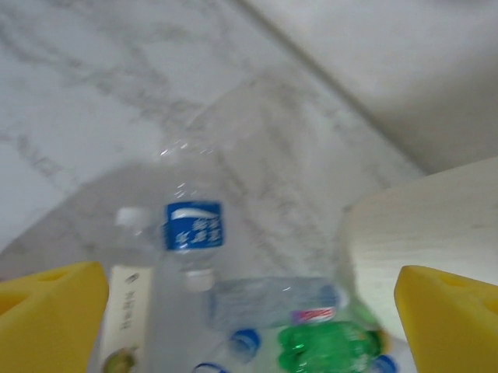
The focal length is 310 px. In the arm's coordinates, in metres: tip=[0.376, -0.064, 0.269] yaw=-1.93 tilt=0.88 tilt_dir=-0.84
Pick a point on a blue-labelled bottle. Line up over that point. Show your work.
Blue-labelled bottle: at (193, 227)
Where the gripper would land: (139, 265)
Error right in the image: about 0.046 m
Error up in the image: about 0.035 m
Image right, in the arm's axes = (cos(yaw), sin(yaw)) = (cos(-1.93), sin(-1.93)) = (-0.352, -0.936)
Image up, in the arm's axes = (-sin(yaw), cos(yaw)) = (0.936, -0.352)
Move = error right * image right + error up * image up = 0.046 * (-0.352, -0.936) + 0.035 * (0.936, -0.352) = (0.017, -0.055) m
Goal = tip + move = (0.376, -0.064) + (0.017, -0.055) = (0.393, -0.119) m
Length of the move = sqrt(0.017^2 + (-0.055)^2) = 0.058 m
Already lined up (within 0.02 m)? 0.058 >= 0.02, so no
